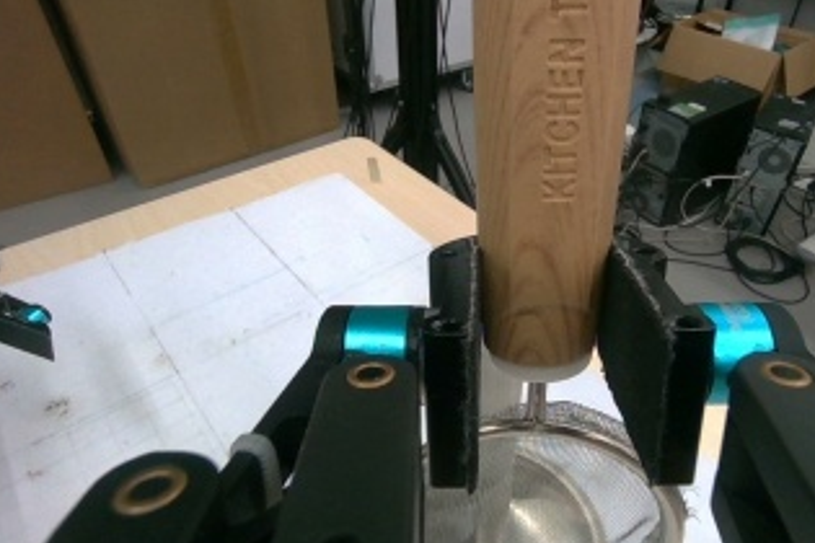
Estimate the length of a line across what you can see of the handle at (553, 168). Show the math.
True size ≈ 2.3 cm
Edge pixels: (479, 168), (619, 168)
Size in pixels = 619 − 479 = 140 px
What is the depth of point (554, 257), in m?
0.094
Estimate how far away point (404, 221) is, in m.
0.641
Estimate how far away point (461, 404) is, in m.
0.076
